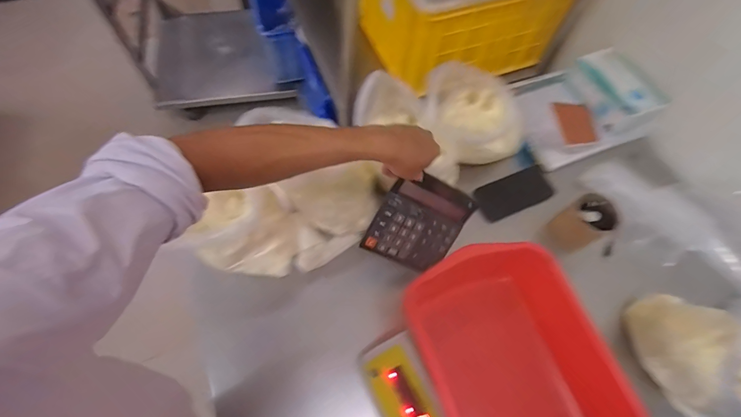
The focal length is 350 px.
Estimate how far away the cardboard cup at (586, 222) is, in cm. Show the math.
Opposite edges: (547, 239), (614, 205)
Physical size parallel to the image plane ≈ 14.4 cm
Size in the image = √((614 - 547)² + (239 - 205)²) = 75 px
Distance from the camera = focal length · physical size / size in the image = 350 · 14.4 / 75 = 67.2 cm
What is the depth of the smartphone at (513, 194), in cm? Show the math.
Opposite edges: (478, 208), (547, 179)
Physical size parallel to the image plane ≈ 16.0 cm
Size in the image = √((547 - 478)² + (208 - 179)²) = 75 px
Distance from the camera = focal length · physical size / size in the image = 350 · 16.0 / 75 = 74.7 cm
